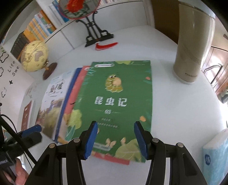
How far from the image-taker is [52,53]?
41.0 centimetres

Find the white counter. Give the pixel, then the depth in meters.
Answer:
(178, 111), 0.138 meters

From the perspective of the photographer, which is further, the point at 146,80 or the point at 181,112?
the point at 146,80

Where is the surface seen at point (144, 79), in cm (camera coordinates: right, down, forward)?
(6.2, -4.4, 17.5)

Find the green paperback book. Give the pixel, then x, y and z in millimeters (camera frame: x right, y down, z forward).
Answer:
[118,102], at (6, 4, 169)

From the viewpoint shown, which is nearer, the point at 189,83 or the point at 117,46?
the point at 189,83

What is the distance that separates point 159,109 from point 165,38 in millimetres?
306

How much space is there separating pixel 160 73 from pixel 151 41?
17.1 cm

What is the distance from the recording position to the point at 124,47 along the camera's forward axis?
0.274m

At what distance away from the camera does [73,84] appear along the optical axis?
0.731ft

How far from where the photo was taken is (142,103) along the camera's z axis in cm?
15.5

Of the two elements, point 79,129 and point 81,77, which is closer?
point 79,129

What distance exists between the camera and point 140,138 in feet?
0.281

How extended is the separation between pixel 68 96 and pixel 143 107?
0.185 m

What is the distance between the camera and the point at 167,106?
0.149 meters

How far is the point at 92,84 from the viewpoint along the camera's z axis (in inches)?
8.04

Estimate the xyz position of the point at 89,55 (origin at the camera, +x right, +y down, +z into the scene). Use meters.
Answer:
(-0.109, -0.189, 0.322)

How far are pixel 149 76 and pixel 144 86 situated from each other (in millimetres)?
30

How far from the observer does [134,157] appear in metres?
0.116
